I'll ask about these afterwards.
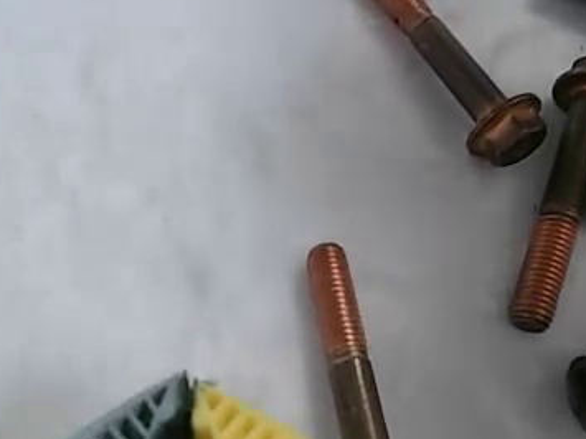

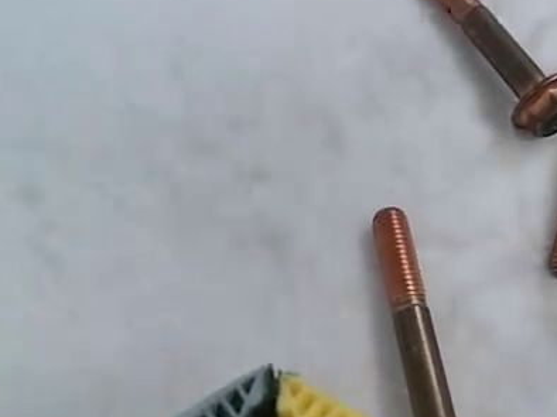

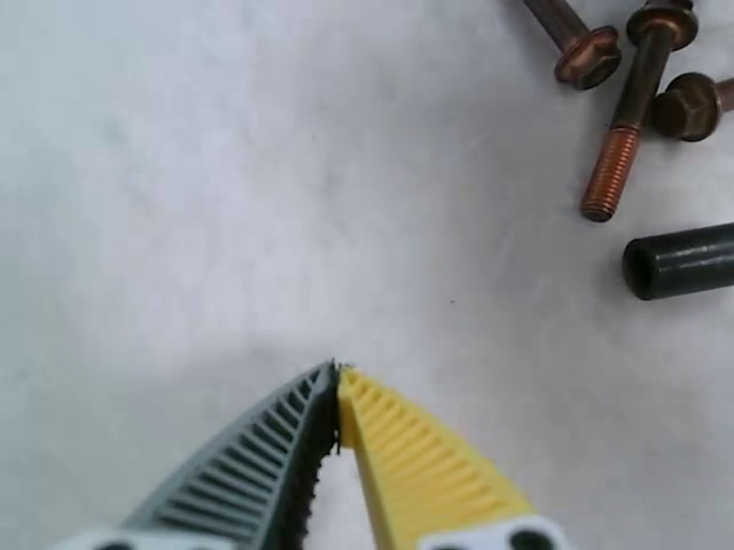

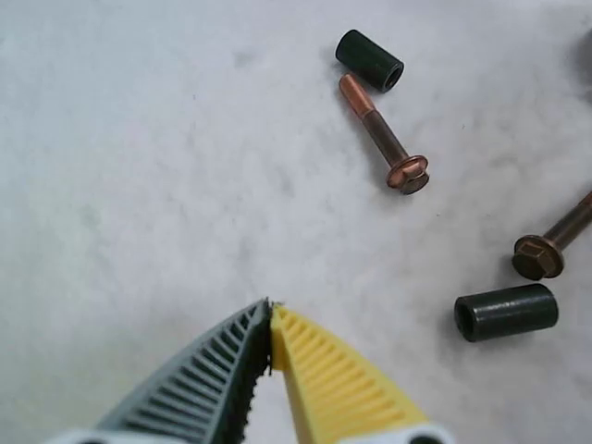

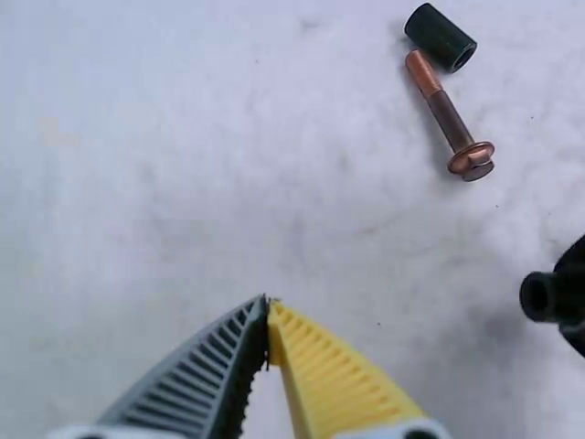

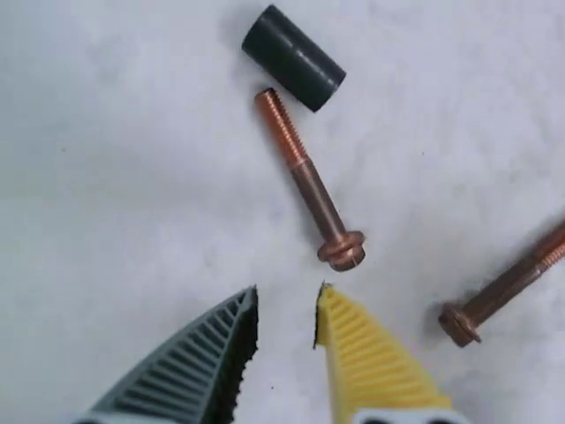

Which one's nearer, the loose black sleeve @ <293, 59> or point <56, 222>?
the loose black sleeve @ <293, 59>
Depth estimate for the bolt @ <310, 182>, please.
around 0.156 metres
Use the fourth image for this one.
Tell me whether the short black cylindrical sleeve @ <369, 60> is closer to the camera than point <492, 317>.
no
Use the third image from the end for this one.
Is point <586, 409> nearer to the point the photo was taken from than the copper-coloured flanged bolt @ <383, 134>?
yes
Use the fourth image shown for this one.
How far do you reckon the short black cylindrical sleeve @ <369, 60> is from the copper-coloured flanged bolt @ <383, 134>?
around 0.050 metres
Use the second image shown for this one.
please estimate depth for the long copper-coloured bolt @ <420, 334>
around 0.172 metres
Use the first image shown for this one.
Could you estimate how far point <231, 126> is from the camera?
around 0.213 metres
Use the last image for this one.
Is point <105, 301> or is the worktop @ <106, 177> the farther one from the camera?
point <105, 301>
